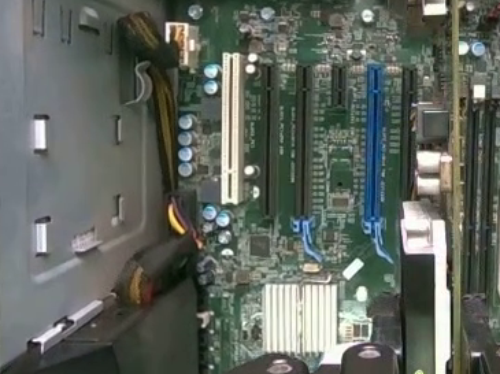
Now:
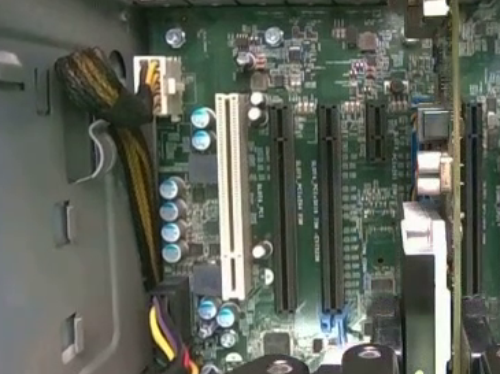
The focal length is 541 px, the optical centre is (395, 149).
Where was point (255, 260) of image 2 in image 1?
[246, 179]
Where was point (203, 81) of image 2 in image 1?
[214, 44]
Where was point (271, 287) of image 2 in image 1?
[258, 199]
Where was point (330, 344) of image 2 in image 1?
[300, 246]
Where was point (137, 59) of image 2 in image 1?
[168, 24]
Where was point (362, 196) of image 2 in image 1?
[327, 135]
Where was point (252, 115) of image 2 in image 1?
[249, 70]
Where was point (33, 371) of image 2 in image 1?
[95, 221]
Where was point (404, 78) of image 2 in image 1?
[362, 49]
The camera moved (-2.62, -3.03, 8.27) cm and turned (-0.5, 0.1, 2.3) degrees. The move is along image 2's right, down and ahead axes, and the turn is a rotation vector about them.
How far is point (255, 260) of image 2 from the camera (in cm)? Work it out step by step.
In image 1: (246, 179)
Lens distortion: small
With the camera's turn undone = (246, 179) rotated by (0.5, -0.1, -2.3) degrees = (246, 180)
Parallax in y = 180 - 260 = -80 px
Pixels from centre = 180 - 149 = 31 px
Depth = (focal length × move down - pixels from centre × move ahead) / parallax = (541 × (-3.03) - 31 × 8.27) / (-80) = (-1639.23 - 256.37) / (-80) = -1895.6 / (-80) = 23.7 cm
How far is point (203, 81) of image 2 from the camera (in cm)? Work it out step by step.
In image 1: (214, 44)
Lens distortion: small
With the camera's turn undone = (214, 44) rotated by (0.5, -0.1, -2.3) degrees = (208, 46)
Parallax in y = 46 - 81 = -35 px
Pixels from centre = 46 - 149 = -103 px
Depth = (focal length × move down - pixels from centre × move ahead) / parallax = (541 × (-3.03) - (-103) × 8.27) / (-35) = (-1639.23 - (-851.81)) / (-35) = -787.42 / (-35) = 22.5 cm
